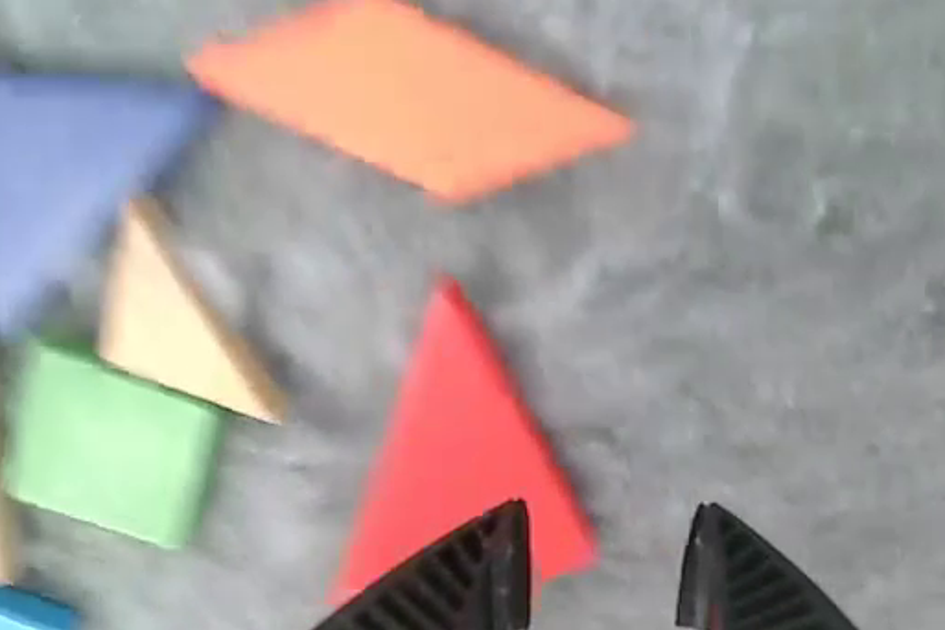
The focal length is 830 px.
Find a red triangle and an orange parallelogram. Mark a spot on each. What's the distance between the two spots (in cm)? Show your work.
Red triangle: pixel (452, 454), depth ≈ 17.7 cm
Orange parallelogram: pixel (409, 89), depth ≈ 14.5 cm
Difference across the image ≈ 6.6 cm
Depth difference = 17.7 − 14.5 = 3.2 cm
Total distance = √(difference across the image² + depth difference²) = √(6.6² + 3.2²) = 7.3 cm
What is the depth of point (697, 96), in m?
0.15
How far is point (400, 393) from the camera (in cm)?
17.4
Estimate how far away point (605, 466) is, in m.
0.18
